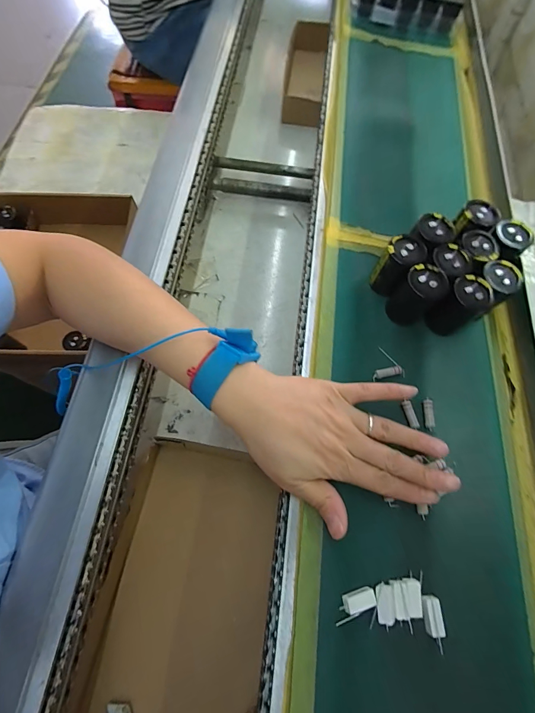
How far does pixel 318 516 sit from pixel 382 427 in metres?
0.083

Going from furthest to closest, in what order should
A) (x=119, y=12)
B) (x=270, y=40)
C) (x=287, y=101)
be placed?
1. (x=119, y=12)
2. (x=270, y=40)
3. (x=287, y=101)

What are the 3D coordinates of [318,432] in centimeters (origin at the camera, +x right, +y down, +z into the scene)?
(3.7, 5.5, 24.7)

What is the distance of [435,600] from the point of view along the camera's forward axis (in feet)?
0.792

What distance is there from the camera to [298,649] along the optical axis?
0.748 ft

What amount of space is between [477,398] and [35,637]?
388 mm

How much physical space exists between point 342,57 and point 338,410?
0.527 m

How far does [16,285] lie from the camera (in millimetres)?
268

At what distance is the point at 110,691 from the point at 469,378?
434mm

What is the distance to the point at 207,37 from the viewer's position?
501 mm

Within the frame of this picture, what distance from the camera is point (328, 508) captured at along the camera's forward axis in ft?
0.797

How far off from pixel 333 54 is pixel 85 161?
21.15 inches

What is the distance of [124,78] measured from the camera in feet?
3.022

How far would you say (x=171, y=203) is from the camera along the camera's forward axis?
1.228 feet

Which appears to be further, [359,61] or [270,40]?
[270,40]

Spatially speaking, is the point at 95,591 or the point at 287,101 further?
the point at 287,101

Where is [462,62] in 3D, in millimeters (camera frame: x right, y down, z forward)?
(292, -439, 509)

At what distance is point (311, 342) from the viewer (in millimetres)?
321

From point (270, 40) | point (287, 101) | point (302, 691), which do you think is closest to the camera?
point (302, 691)

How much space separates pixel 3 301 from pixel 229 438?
24.7 centimetres

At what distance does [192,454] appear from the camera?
1.255 ft

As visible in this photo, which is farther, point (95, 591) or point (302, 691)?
point (95, 591)

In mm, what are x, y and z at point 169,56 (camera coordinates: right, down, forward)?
(-245, -750, 850)
